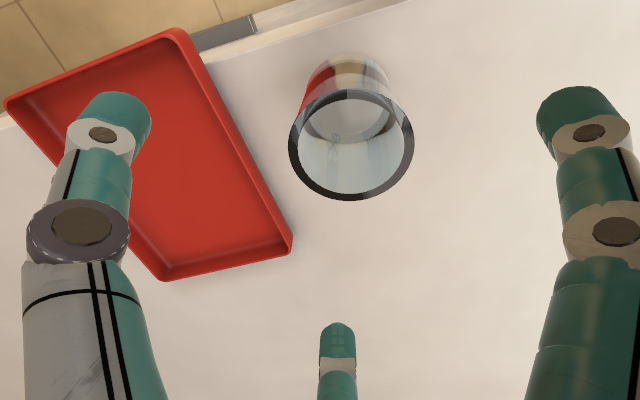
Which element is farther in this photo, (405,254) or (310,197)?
(405,254)

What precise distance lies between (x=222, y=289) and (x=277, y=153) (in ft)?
0.677

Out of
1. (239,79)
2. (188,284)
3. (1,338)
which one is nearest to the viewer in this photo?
(239,79)

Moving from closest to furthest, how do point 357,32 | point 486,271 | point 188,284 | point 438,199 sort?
point 357,32 → point 438,199 → point 486,271 → point 188,284

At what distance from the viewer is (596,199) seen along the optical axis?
0.208 feet

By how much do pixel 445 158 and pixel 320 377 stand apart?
23.5cm

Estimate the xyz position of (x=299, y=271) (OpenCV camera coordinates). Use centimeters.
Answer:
(-2.4, 8.2, 40.9)

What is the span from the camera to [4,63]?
48.39 inches

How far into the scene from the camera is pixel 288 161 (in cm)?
32.3

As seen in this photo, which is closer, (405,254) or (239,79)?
(239,79)

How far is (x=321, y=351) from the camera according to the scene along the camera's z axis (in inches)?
5.80

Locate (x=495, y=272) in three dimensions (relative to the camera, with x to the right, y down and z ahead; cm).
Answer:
(19.5, 8.1, 39.6)

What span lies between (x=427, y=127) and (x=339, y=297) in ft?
0.769

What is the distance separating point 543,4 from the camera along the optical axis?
0.242 meters

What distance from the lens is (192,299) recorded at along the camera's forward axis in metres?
0.448

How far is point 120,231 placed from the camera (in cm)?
6.5

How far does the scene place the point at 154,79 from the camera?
281 mm

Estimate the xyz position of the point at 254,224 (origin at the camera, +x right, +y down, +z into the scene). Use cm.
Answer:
(-6.7, 2.5, 36.6)

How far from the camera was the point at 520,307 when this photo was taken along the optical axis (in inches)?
16.90

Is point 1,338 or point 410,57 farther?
point 1,338

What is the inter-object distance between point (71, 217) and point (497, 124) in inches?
12.06

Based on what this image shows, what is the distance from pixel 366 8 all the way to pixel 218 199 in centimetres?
21.2

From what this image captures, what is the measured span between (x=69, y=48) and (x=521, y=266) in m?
1.447
